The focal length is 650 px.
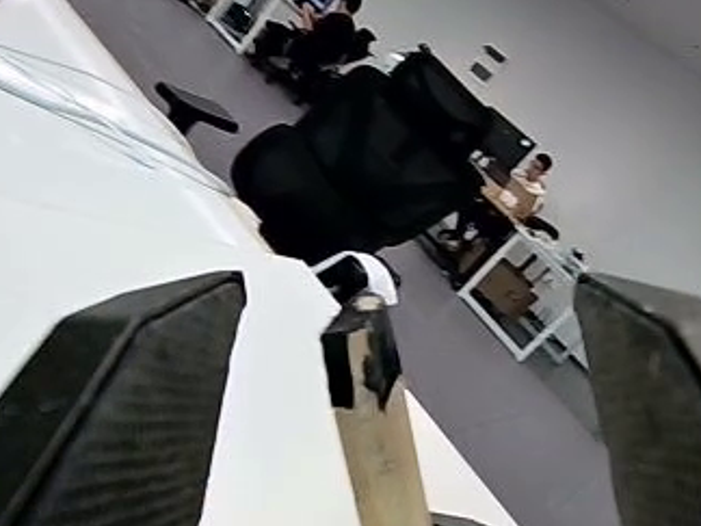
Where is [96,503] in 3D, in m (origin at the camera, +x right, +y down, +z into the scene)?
(-0.023, 0.022, 0.062)

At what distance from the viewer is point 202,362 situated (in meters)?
0.09

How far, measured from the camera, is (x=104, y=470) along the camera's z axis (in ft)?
0.21

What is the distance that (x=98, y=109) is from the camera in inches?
28.50

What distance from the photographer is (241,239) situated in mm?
713

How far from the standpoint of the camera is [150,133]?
766 millimetres

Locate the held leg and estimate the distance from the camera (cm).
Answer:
(381,483), 16.3 cm

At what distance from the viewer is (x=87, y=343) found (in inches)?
2.74

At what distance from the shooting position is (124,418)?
6.6 cm

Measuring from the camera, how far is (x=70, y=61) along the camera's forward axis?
774 millimetres
